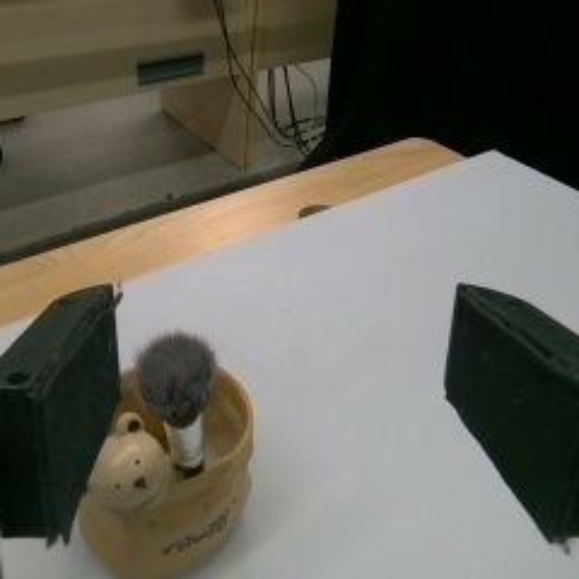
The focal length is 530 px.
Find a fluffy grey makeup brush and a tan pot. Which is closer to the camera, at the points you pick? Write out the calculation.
Fluffy grey makeup brush: pixel (177, 367), depth ≈ 14.9 cm
Tan pot: pixel (148, 541), depth ≈ 22.0 cm
Comparison: 14.9 < 22.0
Answer: fluffy grey makeup brush
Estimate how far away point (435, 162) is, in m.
0.631
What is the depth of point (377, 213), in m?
0.503
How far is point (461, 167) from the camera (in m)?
0.582
